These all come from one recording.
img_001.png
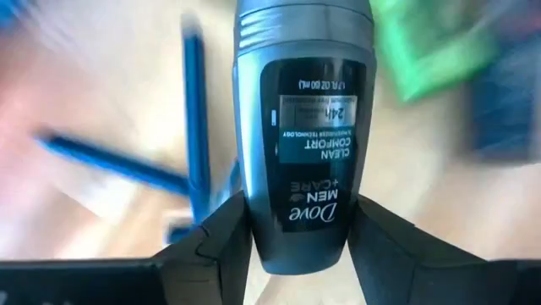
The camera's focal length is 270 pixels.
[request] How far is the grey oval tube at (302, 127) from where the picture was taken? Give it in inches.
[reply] About 2.8 inches.
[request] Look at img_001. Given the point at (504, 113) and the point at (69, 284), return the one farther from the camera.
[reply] It would be the point at (504, 113).
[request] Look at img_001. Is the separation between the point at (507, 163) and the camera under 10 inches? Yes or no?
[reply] Yes.
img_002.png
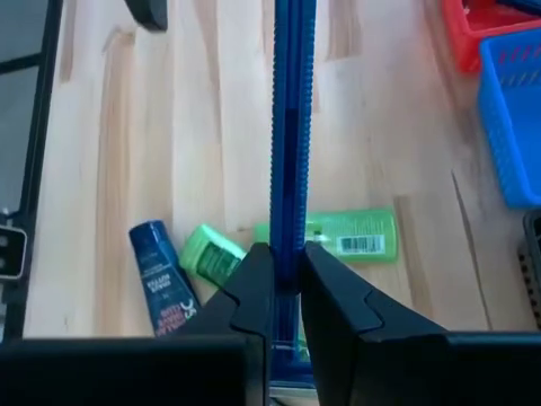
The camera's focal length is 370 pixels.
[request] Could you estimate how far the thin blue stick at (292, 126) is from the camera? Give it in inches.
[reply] Depth: 3.7 inches.
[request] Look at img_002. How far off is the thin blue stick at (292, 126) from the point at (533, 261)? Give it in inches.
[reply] Somewhere around 7.1 inches.
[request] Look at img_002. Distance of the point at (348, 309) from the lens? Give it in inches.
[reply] About 2.6 inches.
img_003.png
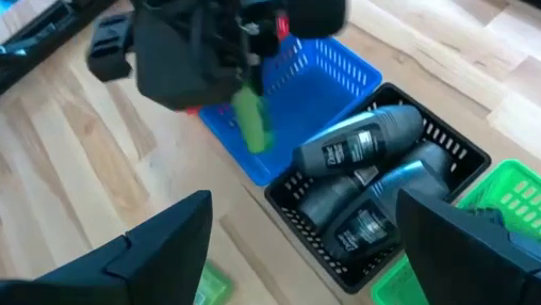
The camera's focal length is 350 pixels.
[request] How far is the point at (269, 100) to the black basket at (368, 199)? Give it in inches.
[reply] Around 7.4 inches, point to point.
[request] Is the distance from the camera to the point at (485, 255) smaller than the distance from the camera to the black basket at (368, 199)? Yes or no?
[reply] Yes.
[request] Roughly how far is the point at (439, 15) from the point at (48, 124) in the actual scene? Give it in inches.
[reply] They're about 20.9 inches apart.
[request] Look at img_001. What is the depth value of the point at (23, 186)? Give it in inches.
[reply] It's 6.0 inches away.
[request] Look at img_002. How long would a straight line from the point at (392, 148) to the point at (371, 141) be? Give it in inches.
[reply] 0.7 inches or so.
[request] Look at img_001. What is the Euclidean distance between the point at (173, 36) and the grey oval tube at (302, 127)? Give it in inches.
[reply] approx 4.8 inches
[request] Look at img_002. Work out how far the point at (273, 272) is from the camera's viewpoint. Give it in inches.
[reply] I'd estimate 3.4 inches.
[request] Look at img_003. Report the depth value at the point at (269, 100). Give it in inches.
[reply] Maybe 15.9 inches.
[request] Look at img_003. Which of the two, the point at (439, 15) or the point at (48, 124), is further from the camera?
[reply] the point at (48, 124)
